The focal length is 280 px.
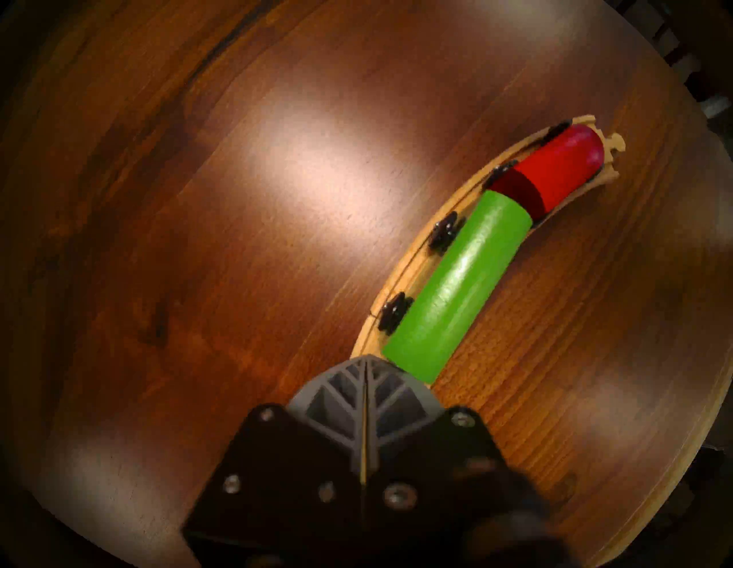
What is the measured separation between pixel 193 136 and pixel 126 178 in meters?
0.048

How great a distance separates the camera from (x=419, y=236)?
13.5 centimetres

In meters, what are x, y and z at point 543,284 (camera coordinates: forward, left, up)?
(0.140, -0.095, 0.001)

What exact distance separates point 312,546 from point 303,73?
19.4cm

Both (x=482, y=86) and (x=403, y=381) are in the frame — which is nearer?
(x=403, y=381)

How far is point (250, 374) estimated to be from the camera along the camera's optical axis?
138 mm

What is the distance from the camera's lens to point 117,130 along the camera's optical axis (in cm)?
14.0

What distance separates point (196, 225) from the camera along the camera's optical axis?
13.9cm

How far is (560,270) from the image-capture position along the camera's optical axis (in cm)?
14.1

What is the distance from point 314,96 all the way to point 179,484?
234mm

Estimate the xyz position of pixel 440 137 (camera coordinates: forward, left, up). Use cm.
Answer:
(14.1, -4.0, 7.8)

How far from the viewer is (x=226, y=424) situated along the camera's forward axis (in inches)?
5.40

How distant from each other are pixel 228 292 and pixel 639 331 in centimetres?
23.8

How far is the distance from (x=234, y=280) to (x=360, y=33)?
0.159m

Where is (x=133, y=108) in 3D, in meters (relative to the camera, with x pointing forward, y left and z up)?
(0.140, 0.146, 0.111)

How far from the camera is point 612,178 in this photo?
5.21 inches

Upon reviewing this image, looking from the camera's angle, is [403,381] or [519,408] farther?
[519,408]

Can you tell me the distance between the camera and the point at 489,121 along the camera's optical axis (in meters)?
0.142

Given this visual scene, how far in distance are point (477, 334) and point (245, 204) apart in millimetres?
137

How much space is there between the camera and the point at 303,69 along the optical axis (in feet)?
0.463
